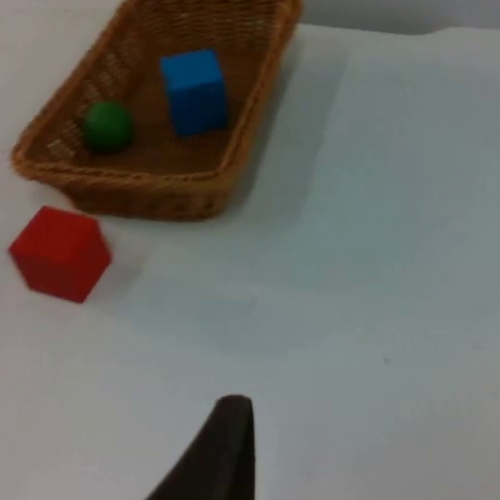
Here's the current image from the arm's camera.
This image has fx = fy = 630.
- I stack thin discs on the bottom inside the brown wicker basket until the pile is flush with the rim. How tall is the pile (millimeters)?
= 52
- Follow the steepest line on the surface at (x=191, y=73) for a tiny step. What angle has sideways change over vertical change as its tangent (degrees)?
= 89
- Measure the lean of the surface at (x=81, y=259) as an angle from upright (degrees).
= 0
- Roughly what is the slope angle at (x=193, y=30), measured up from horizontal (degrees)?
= 73
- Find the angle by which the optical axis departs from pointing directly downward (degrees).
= 42
